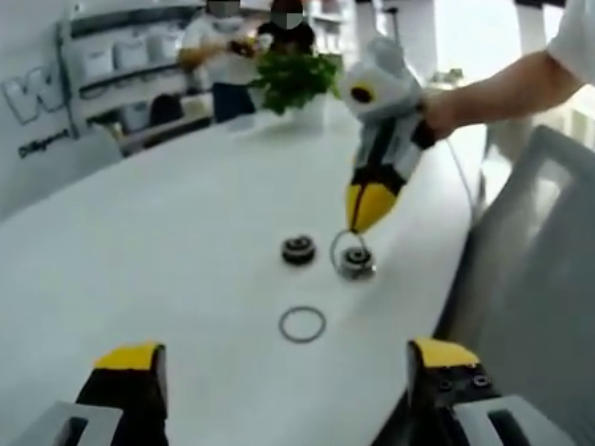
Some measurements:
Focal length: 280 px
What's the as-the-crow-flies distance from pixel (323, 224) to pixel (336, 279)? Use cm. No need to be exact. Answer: About 12 cm.
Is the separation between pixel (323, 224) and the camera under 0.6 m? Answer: Yes.
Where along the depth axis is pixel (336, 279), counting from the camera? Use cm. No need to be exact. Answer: It's about 32 cm away.
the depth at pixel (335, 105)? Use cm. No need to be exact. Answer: Its depth is about 146 cm.
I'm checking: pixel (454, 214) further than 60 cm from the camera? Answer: No.
